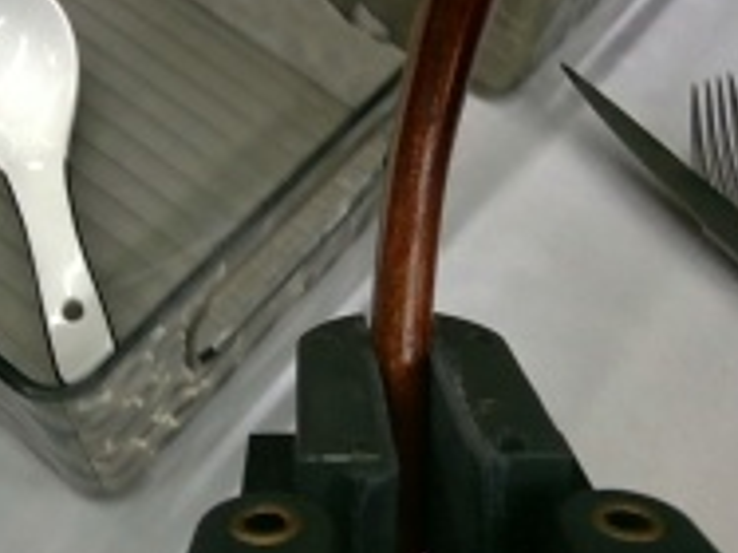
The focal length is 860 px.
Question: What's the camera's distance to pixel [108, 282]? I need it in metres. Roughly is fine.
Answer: About 0.24 metres.

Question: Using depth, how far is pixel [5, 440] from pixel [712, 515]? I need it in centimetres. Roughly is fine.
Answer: About 19 centimetres.

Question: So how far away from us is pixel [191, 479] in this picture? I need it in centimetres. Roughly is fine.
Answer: About 22 centimetres.

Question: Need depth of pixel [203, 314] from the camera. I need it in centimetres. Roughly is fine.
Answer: About 18 centimetres.

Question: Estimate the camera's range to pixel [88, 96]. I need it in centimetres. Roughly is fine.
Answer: About 28 centimetres.

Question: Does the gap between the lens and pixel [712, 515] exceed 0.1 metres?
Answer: Yes.

